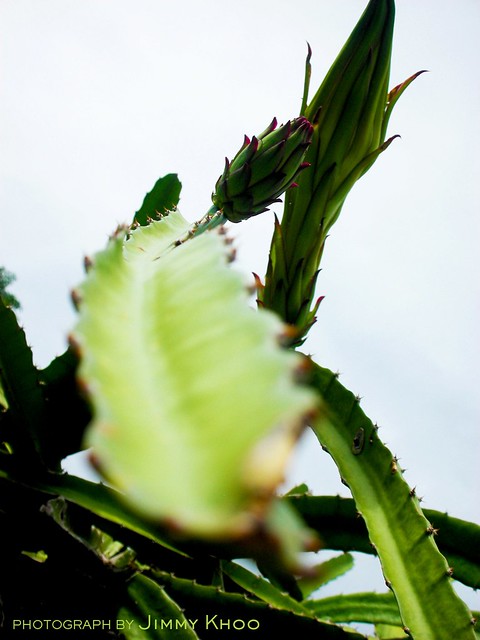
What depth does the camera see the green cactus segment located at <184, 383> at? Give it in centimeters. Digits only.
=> 24.0
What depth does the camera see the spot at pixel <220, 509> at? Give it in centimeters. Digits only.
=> 20.0
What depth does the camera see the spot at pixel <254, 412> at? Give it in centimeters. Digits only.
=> 21.7
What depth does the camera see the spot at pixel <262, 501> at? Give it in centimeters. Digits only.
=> 19.8
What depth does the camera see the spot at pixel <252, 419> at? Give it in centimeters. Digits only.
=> 21.6
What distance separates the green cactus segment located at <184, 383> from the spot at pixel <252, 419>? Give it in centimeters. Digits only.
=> 3.2
